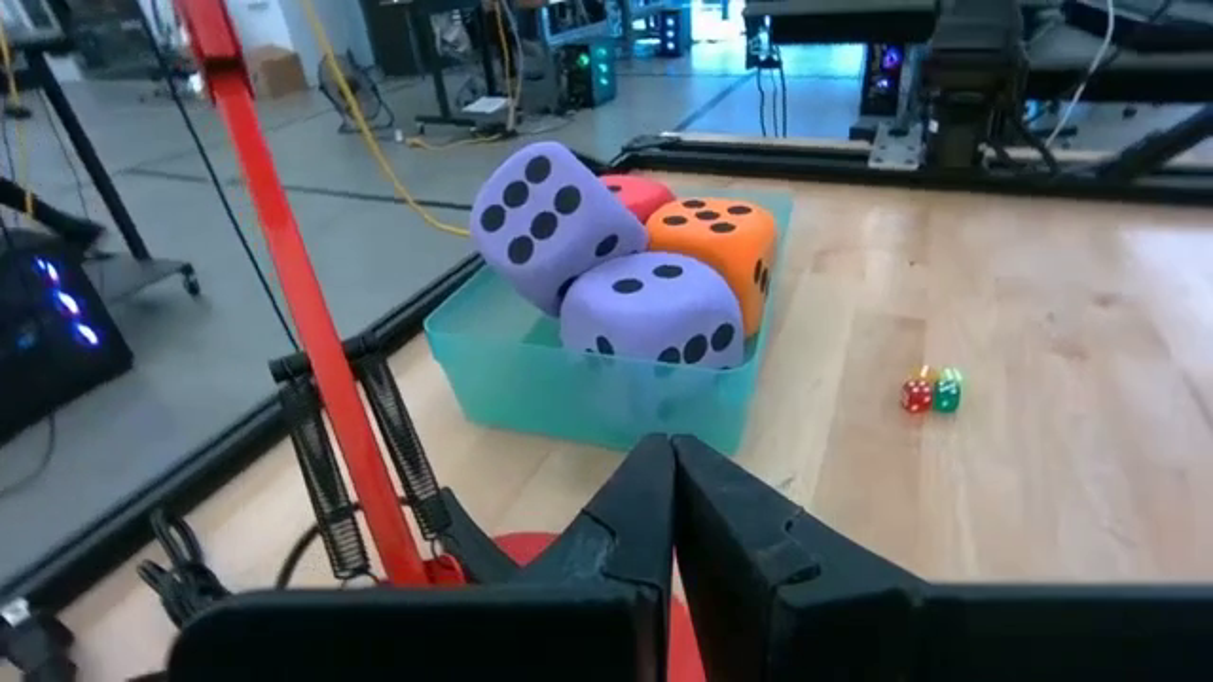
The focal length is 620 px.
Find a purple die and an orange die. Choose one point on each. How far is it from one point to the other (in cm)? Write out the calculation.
Purple die: at (554, 226), depth ≈ 34.6 cm
Orange die: at (717, 230), depth ≈ 39.8 cm
Offset across the image ≈ 10.1 cm
Depth offset = 39.8 - 34.6 = 5.2 cm
Distance = √(offset across the image² + depth offset²) = √(10.1² + 5.2²) = 11.4 cm
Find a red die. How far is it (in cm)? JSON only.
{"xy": [641, 192], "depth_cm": 46.4}
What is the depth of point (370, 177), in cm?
363.6
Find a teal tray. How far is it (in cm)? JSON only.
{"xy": [533, 387], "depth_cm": 34.9}
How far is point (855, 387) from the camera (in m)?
0.389
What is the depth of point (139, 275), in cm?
250.0
